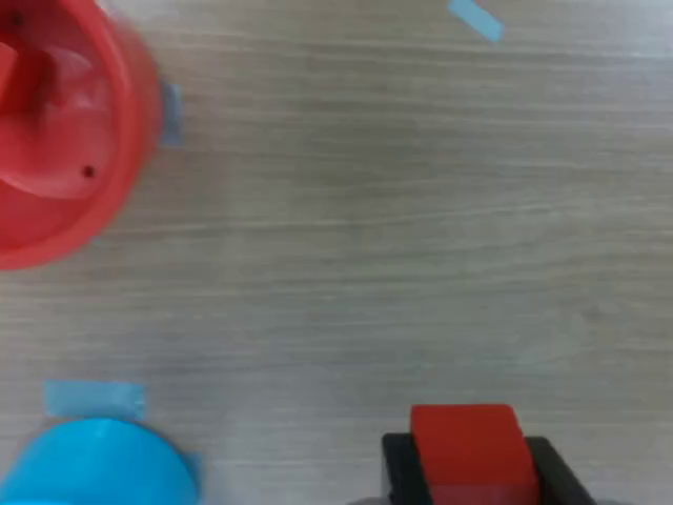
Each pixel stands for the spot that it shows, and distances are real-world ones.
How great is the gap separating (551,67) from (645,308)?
0.12 metres

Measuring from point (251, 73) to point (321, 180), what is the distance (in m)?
0.05

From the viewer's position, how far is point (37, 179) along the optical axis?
25.4 cm

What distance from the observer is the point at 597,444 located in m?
0.31

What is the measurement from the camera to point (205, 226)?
0.887 feet

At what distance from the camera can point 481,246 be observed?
0.28 m

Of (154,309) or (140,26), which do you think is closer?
(140,26)

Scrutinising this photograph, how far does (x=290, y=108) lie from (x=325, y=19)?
3.6cm

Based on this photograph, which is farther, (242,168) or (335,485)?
(335,485)

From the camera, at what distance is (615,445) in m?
0.31

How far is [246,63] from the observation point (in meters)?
0.25

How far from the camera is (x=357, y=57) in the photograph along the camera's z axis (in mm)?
253

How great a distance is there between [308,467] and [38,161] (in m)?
0.18

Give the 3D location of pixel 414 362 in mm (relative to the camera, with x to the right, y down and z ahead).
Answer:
(36, 49, 293)

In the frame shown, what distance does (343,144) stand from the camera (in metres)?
0.26

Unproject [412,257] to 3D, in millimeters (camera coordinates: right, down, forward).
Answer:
(34, 1, 279)

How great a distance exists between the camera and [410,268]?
28.0cm

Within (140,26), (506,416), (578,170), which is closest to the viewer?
(506,416)

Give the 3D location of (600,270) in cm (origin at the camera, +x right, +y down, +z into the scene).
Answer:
(11.6, 0.7, 28.4)

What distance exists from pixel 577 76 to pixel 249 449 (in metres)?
0.22

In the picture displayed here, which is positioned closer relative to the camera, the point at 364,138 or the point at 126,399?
the point at 364,138

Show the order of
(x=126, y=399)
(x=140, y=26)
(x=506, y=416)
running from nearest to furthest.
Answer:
(x=506, y=416), (x=140, y=26), (x=126, y=399)

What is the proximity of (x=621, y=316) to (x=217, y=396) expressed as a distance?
7.33 inches
